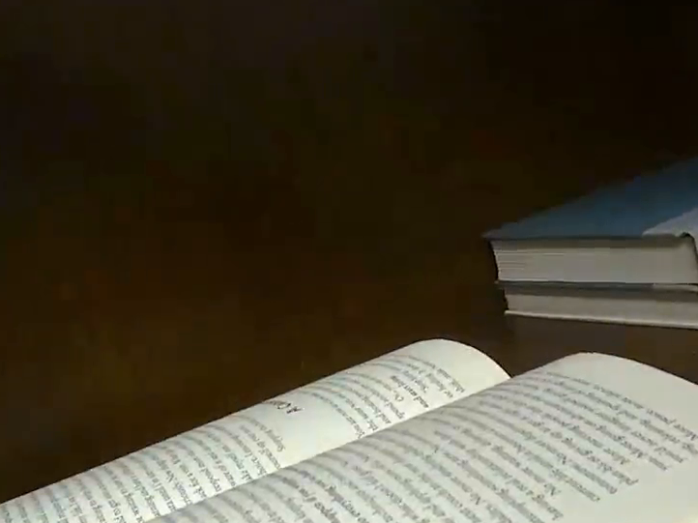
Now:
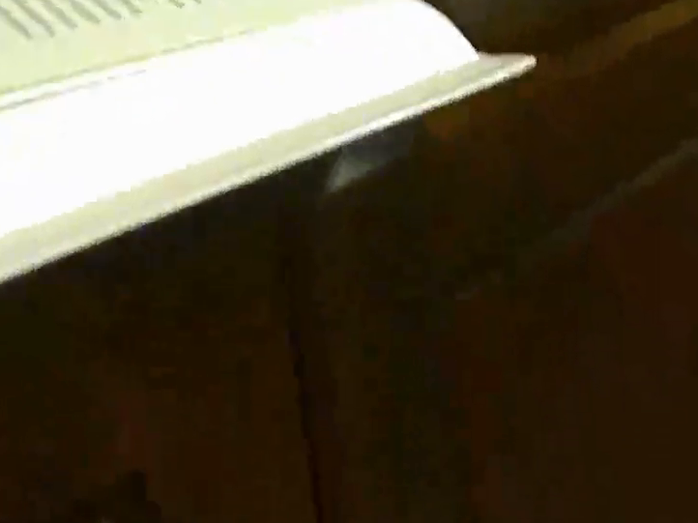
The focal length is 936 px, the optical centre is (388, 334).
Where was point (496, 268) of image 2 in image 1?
out of view
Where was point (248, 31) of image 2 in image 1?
out of view
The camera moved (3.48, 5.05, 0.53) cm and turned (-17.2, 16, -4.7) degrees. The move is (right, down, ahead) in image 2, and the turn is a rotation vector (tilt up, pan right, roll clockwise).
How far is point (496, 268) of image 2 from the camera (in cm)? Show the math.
In image 1: out of view, so can't triangulate
Depth by eye: about 34.5 cm
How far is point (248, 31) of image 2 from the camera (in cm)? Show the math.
In image 1: out of view, so can't triangulate
Depth by eye: about 21.5 cm
